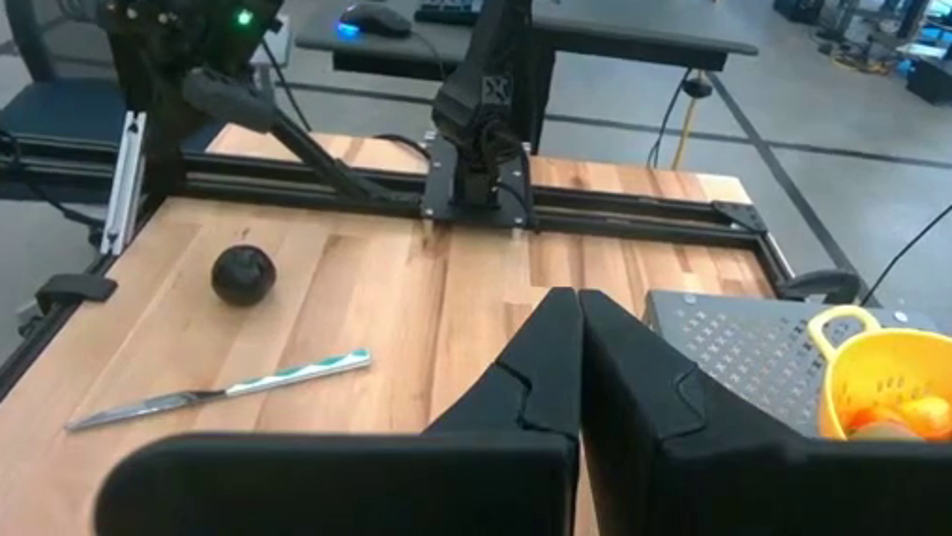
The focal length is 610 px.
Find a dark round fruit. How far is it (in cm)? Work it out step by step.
Position in the image: (240, 274)
Edges: (220, 298), (265, 253)
Span in the image = sqrt((265 - 220)^2 + (298 - 253)^2) = 64 px
Physical span: about 5.7 cm
Depth = focal length * physical span / span in the image = 610 * 5.7 / 64 = 54.3 cm
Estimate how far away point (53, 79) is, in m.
1.462
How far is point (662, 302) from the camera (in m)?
0.450
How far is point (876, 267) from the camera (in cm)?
232.0
